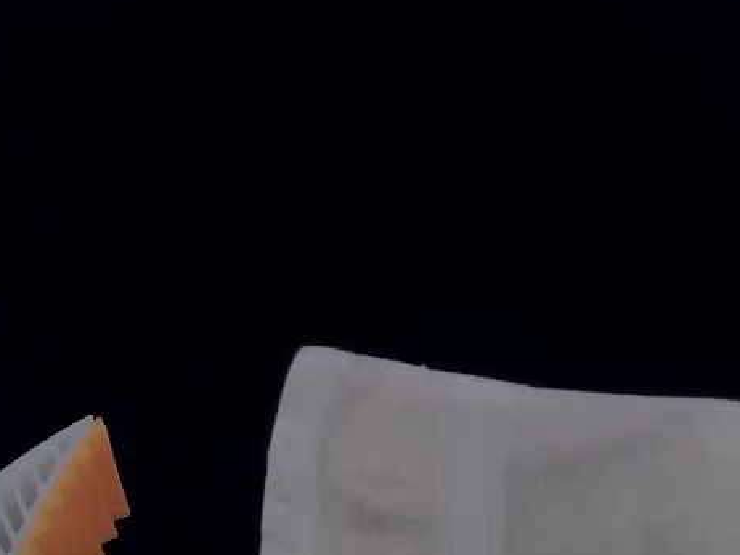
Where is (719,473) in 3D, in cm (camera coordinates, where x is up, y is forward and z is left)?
(-8.5, 35.1, -15.0)

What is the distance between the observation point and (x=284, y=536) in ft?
0.997

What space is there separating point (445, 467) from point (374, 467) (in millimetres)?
27

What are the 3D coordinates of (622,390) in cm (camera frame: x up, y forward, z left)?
(-4.9, 36.6, -10.7)

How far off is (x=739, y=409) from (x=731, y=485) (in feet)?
0.129

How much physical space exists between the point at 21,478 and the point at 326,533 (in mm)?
213

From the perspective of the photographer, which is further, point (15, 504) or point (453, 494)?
point (453, 494)

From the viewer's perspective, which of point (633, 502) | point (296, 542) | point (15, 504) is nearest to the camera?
point (15, 504)

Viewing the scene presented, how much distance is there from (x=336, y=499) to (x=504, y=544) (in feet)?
0.215

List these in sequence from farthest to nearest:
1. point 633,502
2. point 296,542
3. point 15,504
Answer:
point 633,502 → point 296,542 → point 15,504

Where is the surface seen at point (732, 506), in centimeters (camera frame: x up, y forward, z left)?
(-9.8, 34.3, -15.4)

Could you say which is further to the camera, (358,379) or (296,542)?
(358,379)

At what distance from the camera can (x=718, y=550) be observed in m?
0.330

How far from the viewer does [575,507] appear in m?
0.330

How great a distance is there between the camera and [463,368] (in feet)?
1.173

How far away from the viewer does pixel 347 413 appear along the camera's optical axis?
0.334 meters

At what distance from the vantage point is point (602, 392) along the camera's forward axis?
36.4cm

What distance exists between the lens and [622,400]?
36.1 centimetres

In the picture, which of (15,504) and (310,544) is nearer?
(15,504)

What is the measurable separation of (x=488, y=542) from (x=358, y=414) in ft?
0.228

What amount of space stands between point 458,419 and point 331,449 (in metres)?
0.053

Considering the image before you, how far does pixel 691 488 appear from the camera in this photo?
1.129 feet

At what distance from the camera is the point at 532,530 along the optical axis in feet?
1.057
